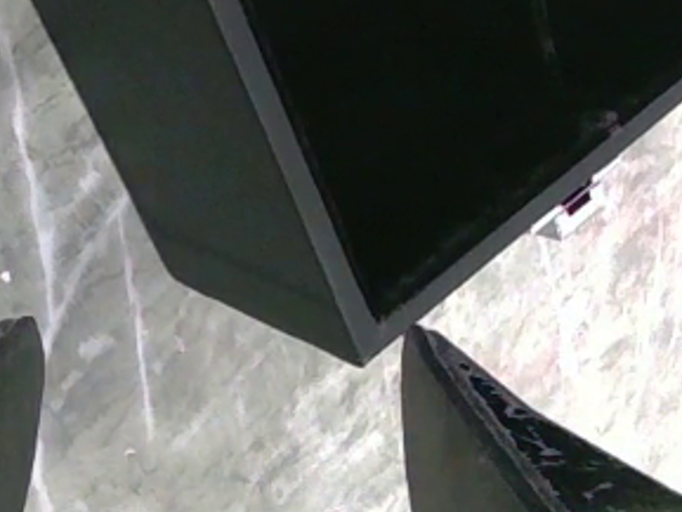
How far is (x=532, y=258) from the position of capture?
0.332 meters

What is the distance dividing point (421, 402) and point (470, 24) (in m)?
0.131

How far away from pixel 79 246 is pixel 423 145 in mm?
82

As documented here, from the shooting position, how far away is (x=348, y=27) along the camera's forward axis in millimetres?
246

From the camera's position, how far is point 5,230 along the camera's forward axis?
0.222 metres

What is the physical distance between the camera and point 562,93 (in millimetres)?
234

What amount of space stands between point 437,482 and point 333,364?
0.561 feet

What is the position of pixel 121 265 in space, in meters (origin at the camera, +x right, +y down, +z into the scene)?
(-0.053, 0.002, 0.242)

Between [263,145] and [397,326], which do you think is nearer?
[263,145]

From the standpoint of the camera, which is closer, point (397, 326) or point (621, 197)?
point (397, 326)

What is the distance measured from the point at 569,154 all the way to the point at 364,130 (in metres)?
0.046

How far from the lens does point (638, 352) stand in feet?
1.243

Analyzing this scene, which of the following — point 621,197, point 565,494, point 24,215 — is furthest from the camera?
point 621,197

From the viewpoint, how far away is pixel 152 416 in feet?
0.839

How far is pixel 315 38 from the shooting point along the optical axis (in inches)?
9.65

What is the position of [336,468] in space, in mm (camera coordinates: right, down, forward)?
(-2, 62, 299)

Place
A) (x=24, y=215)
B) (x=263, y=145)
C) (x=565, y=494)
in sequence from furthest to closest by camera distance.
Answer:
(x=24, y=215)
(x=263, y=145)
(x=565, y=494)

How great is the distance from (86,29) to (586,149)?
107mm

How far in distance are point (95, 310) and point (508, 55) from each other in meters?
0.114

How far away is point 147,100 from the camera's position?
0.197 m

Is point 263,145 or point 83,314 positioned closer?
point 263,145

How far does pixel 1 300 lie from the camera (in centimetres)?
22.5

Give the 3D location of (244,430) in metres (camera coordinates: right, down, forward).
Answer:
(-0.026, 0.047, 0.275)
